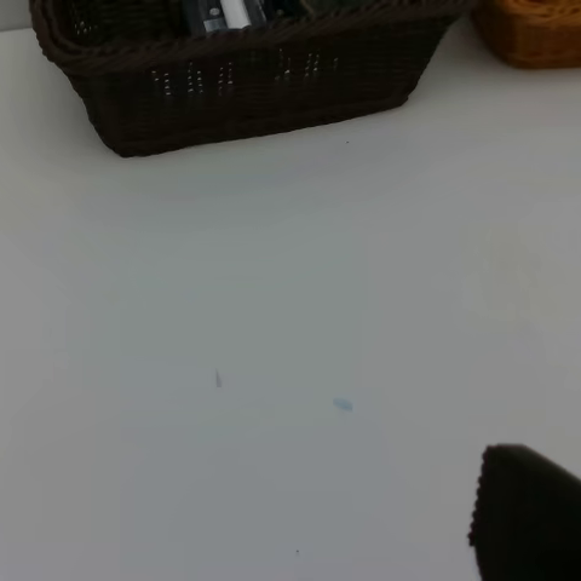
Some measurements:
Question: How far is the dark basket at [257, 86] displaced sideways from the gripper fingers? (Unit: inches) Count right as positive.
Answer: 1.4

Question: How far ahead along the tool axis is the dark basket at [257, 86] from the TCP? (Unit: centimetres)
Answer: 41.6

